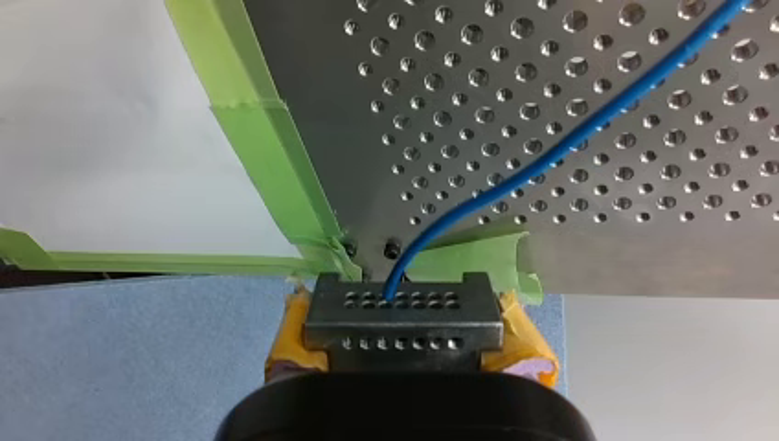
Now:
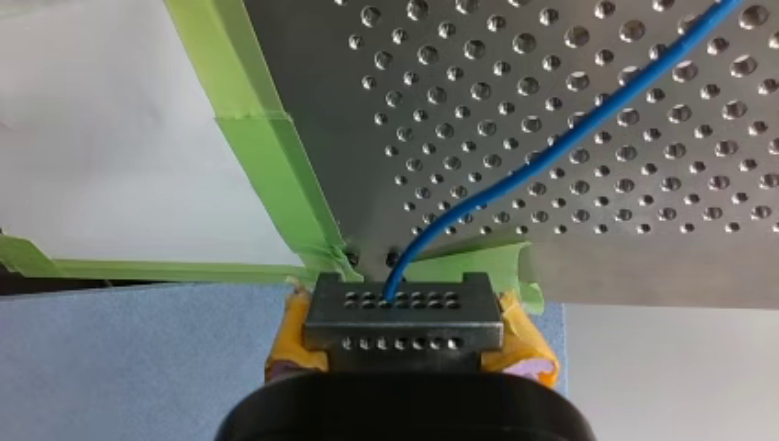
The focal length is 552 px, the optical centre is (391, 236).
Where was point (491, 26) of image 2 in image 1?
[488, 10]
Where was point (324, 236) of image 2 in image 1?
[321, 227]
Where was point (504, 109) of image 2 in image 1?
[502, 96]
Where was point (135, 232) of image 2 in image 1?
[131, 224]
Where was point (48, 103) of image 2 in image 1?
[42, 93]
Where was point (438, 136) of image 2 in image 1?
[435, 124]
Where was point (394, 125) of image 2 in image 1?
[390, 113]
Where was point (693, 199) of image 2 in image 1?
[693, 187]
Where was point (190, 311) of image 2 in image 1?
[188, 303]
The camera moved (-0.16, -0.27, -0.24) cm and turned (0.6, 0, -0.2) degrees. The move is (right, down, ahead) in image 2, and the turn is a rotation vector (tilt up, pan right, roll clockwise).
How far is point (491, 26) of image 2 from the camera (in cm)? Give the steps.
Same point in image 1: (488, 10)
Lens distortion: small
Corrected for the turn = (488, 10) rotated by (-0.6, 0, 0.2) degrees = (488, 17)
Parallax in y = 17 - 26 = -9 px, too small to triangulate
Estimated depth ≈ 22.6 cm
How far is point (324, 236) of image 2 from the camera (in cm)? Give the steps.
Same point in image 1: (321, 227)
Lens distortion: small
Corrected for the turn = (321, 227) rotated by (-0.6, 0, 0.2) degrees = (321, 233)
Parallax in x = 321 - 324 = -3 px, too small to triangulate
Estimated depth ≈ 35.8 cm
